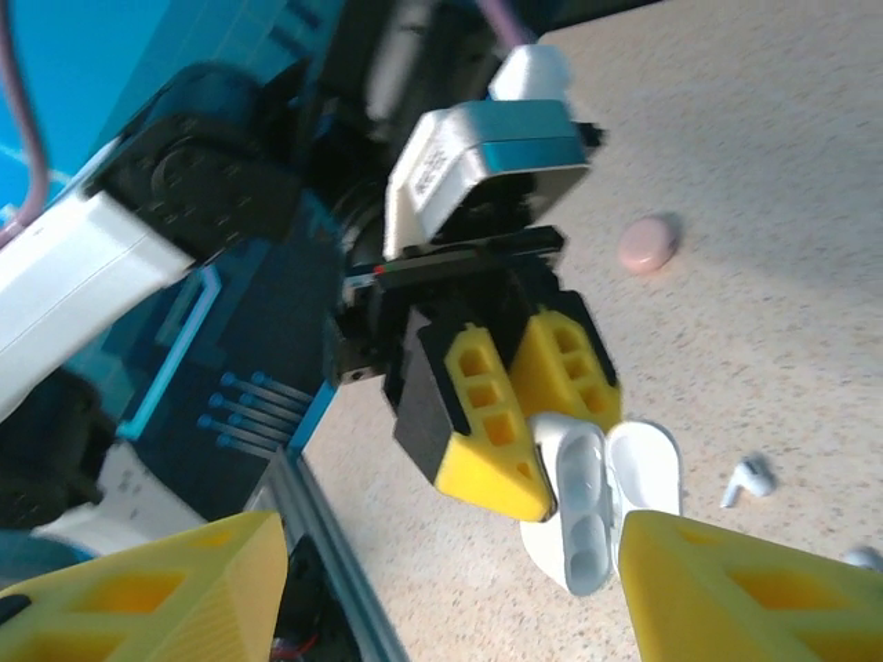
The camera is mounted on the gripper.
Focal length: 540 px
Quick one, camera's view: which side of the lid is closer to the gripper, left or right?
left

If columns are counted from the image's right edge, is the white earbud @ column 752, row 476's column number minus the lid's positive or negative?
negative

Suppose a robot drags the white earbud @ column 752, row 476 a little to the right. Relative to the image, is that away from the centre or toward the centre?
away from the centre

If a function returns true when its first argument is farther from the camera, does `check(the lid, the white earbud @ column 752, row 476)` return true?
no

